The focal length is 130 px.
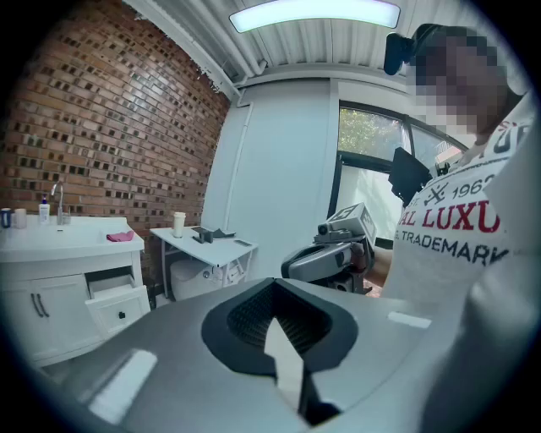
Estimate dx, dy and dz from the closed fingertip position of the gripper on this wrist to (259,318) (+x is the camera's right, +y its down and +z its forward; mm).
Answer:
(-17, 24, -32)

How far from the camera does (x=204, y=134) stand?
1.562 metres

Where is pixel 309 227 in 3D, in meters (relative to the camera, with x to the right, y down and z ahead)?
(0.419, 0.160, 1.370)

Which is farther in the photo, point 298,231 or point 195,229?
point 298,231

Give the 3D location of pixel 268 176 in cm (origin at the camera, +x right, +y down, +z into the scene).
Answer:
(-4.4, -46.7, 155.7)

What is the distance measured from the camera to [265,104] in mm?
1700

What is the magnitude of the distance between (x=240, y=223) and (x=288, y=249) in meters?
0.680

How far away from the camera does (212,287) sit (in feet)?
2.753

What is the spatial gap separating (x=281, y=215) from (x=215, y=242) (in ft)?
2.550

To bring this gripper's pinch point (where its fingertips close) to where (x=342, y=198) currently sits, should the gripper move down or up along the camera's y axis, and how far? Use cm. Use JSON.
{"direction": "up", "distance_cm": 22.8}

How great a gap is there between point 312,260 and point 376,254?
16.4 cm

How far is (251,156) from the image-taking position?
1.652m

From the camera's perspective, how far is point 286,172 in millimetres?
1500

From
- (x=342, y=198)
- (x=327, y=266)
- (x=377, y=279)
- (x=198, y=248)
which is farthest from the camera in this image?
(x=342, y=198)

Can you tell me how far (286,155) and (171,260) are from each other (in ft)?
6.055

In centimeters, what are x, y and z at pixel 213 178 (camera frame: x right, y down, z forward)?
(-88.7, -54.0, 179.4)

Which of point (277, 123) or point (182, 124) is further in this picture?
point (277, 123)

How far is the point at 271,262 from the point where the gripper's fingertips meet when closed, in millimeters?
1433

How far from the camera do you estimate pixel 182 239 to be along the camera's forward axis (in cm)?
93.7

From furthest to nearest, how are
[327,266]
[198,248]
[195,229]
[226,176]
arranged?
[226,176] → [195,229] → [198,248] → [327,266]

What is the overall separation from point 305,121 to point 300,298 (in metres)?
1.979

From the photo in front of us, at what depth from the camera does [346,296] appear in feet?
0.209

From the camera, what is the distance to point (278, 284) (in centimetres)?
9.4

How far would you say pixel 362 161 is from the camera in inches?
49.90

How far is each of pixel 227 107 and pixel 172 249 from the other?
2.474 meters

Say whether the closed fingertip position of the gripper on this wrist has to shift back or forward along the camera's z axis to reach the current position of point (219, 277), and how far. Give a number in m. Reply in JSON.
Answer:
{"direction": "forward", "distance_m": 0.739}

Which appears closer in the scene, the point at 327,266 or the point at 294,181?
the point at 327,266
